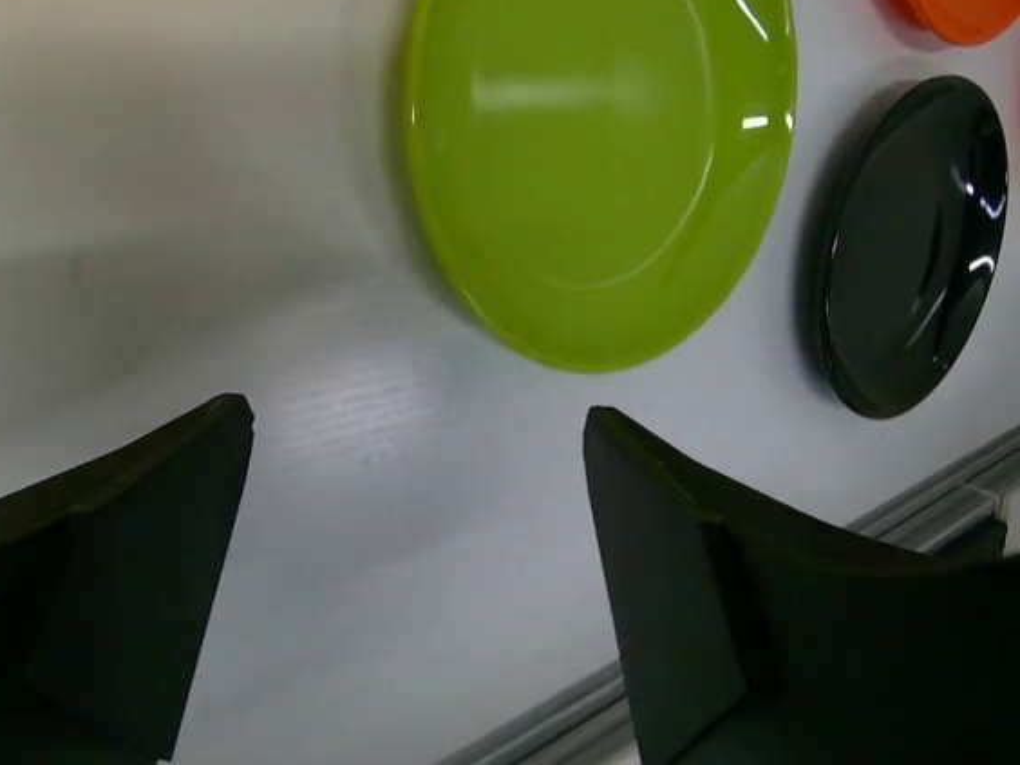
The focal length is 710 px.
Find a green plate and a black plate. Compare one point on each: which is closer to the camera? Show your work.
Green plate: at (599, 113), depth ≈ 20.8 cm
Black plate: at (908, 250), depth ≈ 32.1 cm
Comparison: 20.8 < 32.1
Answer: green plate
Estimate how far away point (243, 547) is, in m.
0.181
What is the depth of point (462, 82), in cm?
18.1
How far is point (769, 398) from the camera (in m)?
0.296
